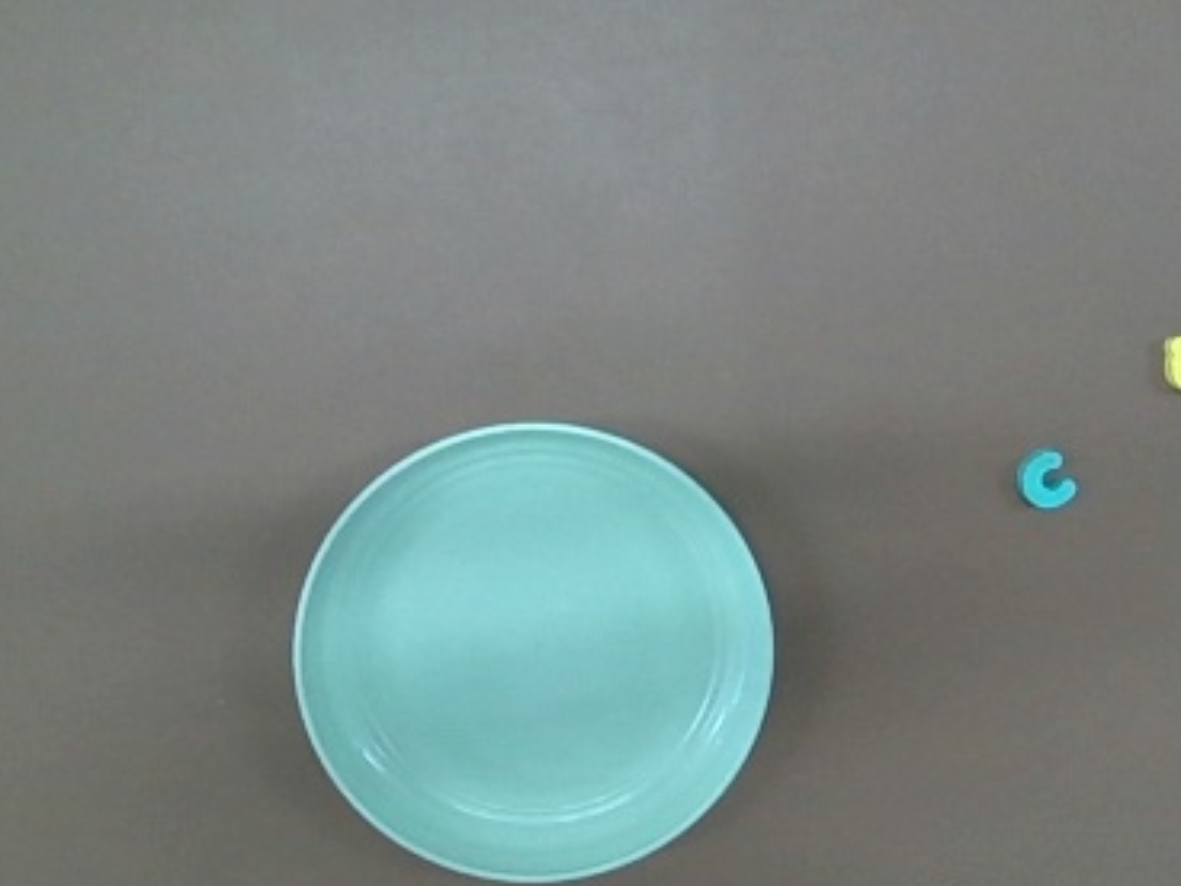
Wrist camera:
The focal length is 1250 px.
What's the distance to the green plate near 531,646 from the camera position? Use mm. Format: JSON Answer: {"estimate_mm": 536}
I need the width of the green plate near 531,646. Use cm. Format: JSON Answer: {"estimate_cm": 19.7}
